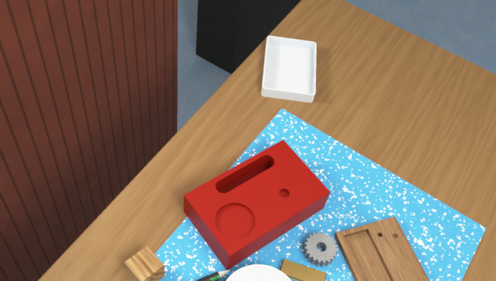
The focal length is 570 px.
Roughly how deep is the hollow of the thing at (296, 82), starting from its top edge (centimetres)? 1.5
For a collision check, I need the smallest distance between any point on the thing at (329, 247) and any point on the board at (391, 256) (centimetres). 0.6
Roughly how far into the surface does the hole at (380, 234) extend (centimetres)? 0.8
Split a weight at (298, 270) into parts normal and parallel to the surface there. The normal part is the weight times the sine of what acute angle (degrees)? 90
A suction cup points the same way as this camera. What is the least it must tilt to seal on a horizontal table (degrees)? 36
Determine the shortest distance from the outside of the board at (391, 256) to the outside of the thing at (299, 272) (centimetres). 2.9
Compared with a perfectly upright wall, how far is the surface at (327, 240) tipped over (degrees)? 89
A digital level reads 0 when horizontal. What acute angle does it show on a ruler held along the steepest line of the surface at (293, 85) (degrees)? 0
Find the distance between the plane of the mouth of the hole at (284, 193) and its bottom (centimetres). 0.6
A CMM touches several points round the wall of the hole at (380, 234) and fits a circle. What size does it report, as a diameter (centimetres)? 0.6
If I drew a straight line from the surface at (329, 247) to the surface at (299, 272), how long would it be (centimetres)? 4.6
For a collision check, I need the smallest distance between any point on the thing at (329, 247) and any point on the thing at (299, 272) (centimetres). 0.6
